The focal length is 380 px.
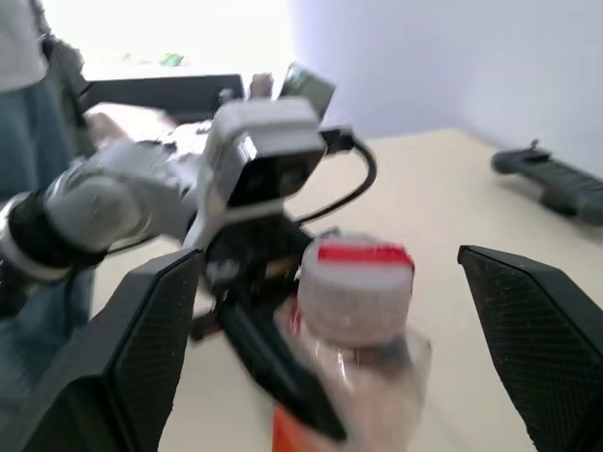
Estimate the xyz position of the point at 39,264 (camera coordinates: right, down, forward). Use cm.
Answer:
(-19.3, 2.9, 27.3)

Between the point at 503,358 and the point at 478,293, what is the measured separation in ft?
0.057

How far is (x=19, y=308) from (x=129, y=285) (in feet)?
0.968

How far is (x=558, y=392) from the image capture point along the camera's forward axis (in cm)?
6.7

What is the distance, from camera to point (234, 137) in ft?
0.521

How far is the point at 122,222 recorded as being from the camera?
10.44 inches

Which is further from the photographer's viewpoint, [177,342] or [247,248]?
[247,248]

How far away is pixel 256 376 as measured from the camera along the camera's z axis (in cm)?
14.5

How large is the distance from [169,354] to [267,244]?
0.395 feet

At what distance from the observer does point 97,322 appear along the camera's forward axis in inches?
2.51

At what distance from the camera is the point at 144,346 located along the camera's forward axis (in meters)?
0.065

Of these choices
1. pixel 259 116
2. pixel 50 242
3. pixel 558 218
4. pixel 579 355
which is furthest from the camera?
pixel 558 218

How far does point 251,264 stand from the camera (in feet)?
0.608

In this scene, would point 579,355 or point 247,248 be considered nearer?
point 579,355

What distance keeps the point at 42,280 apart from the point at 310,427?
253mm

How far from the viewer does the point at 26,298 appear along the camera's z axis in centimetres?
29.2

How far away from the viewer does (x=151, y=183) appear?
256 mm

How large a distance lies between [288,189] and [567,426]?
14.6cm

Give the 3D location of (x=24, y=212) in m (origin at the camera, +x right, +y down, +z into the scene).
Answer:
(-0.198, -0.010, 0.266)

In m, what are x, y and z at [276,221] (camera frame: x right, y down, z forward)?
(-0.014, -0.003, 0.209)

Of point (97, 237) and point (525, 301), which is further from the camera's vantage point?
point (97, 237)

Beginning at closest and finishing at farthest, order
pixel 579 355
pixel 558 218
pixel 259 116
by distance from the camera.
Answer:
1. pixel 579 355
2. pixel 259 116
3. pixel 558 218

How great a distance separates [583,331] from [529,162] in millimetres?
655
